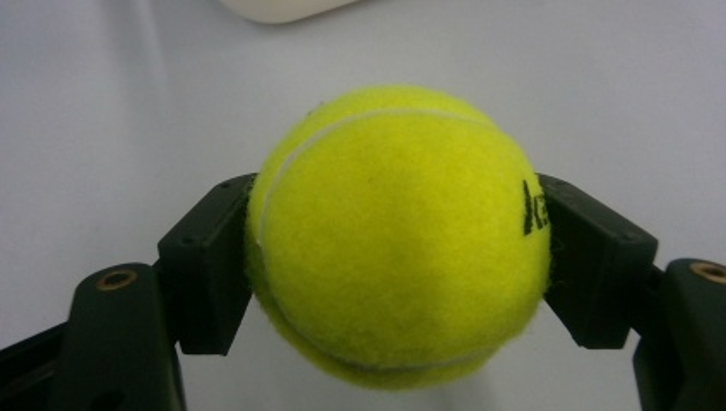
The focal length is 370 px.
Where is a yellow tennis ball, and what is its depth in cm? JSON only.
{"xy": [396, 237], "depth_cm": 7.3}
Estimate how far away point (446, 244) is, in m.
0.073
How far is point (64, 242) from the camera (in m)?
0.155
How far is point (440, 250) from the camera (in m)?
0.072
